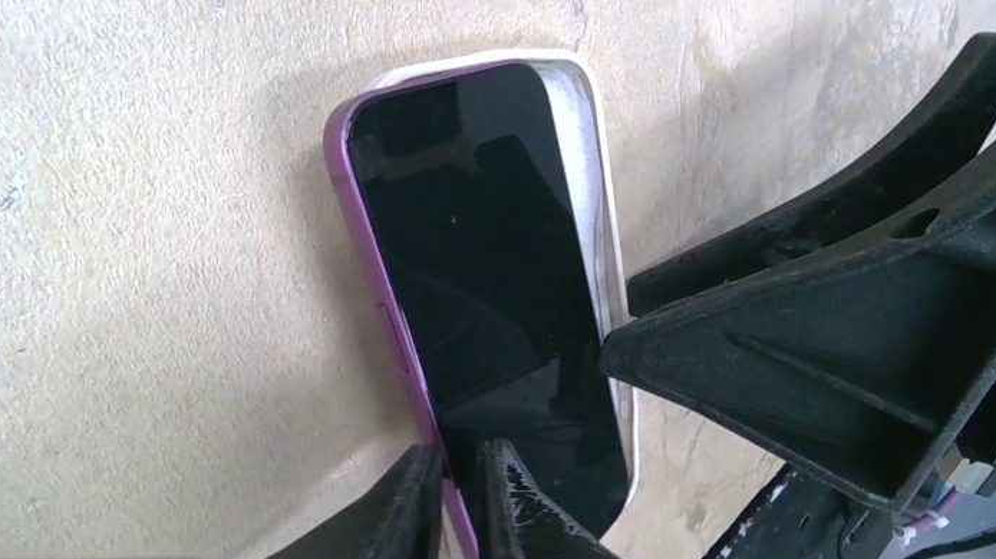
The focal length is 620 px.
Where is the phone case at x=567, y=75 left-right relative to the gripper fingers, and how far (cm)? A rough figure will do. Right by 3 cm
I want to know how far the phone case is from the camera. I need it in cm. A rough figure will do. ~18 cm
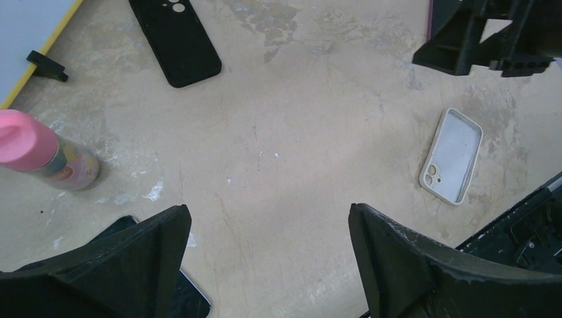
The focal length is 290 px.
Where is the pink-capped bottle left-right relative to the gripper fingers, and how far (cm)? A rough figure will do. Left by 18 cm
I want to know how far the phone at x=174, y=32 is from the camera. I need it in cm. A rough figure will do. ~38 cm
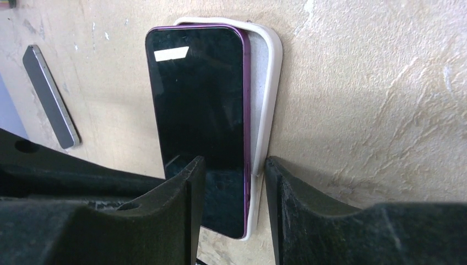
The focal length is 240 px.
I want to know how far the phone case at x=265, y=41 is from the camera. I need it in cm. A rough figure will do. ~12 cm
